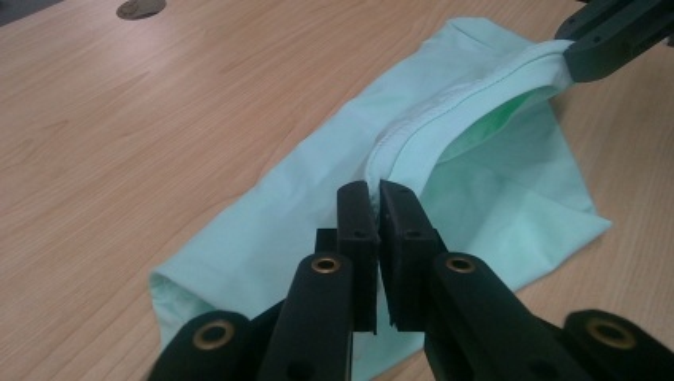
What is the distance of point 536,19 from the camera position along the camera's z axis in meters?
0.33

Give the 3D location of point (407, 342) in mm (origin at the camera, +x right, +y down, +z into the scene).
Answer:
(33, 69, 156)

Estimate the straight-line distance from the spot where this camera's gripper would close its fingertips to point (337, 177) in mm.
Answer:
99

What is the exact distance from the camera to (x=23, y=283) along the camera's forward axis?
180 mm

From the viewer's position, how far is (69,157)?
0.760 feet

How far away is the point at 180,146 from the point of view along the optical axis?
9.24 inches

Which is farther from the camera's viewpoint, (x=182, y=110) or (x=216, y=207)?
(x=182, y=110)

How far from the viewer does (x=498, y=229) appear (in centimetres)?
18.7

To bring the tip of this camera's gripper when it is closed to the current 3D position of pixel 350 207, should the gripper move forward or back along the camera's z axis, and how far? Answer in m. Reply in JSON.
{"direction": "back", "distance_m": 0.020}

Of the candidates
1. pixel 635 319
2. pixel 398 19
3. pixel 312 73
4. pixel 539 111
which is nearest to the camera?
pixel 635 319

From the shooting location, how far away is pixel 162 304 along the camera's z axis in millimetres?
171

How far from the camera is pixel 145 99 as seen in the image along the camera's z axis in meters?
0.27

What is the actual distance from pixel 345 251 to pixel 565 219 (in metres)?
0.17

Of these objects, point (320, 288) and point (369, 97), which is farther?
point (369, 97)

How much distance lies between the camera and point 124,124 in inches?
9.83

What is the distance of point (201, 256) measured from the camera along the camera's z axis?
18.2 centimetres

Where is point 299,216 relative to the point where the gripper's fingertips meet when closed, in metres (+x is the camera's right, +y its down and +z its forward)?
(-0.031, 0.009, 0.083)

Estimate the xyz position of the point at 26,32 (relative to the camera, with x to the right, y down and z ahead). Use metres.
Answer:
(-0.296, -0.151, 0.328)

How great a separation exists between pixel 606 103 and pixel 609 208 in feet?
0.33

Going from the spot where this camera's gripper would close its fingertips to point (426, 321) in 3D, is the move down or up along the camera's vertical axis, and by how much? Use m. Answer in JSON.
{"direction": "down", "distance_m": 0.022}

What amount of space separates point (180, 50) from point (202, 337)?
0.31m

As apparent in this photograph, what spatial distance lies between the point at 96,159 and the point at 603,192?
324 mm

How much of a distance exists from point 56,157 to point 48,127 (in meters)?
0.04

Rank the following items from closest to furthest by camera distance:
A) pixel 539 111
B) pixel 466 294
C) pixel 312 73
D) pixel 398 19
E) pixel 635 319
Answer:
pixel 466 294, pixel 635 319, pixel 539 111, pixel 312 73, pixel 398 19

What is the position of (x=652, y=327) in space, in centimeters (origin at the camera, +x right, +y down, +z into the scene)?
(14.8, 6.5, 16.0)

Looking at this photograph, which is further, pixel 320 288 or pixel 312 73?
pixel 312 73

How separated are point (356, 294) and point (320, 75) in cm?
23.3
